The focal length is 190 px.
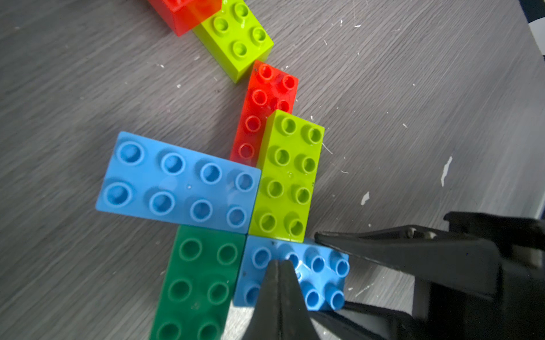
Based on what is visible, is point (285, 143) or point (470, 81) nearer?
point (285, 143)

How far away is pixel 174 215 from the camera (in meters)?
0.09

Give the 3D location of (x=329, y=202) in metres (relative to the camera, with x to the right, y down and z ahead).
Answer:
(0.047, 0.025, 0.158)

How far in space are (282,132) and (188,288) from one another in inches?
3.20

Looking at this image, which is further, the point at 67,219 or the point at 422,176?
the point at 422,176

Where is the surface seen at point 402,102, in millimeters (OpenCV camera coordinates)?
(129, -63, 187)

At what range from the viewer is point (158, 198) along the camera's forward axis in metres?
0.08

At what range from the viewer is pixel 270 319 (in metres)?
0.06

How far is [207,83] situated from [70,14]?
7.7 cm

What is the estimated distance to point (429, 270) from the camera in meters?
0.09

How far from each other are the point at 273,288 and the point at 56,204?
121 mm

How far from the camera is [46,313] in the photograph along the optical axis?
0.338ft

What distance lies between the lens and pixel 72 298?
10.6 centimetres

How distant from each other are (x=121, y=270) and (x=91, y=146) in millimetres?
68

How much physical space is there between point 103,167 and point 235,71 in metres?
0.09

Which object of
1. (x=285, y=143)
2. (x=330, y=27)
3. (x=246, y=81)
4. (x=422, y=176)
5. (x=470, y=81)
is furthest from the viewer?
(x=470, y=81)

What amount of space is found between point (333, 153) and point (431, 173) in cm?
12.0

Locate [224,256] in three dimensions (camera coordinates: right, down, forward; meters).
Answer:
(-0.023, 0.038, 0.093)

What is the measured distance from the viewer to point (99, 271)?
0.361 feet

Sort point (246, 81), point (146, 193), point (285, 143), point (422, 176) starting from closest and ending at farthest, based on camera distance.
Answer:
point (146, 193) < point (285, 143) < point (246, 81) < point (422, 176)

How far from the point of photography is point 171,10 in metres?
0.09

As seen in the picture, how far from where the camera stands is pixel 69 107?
107mm

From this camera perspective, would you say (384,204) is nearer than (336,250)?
No
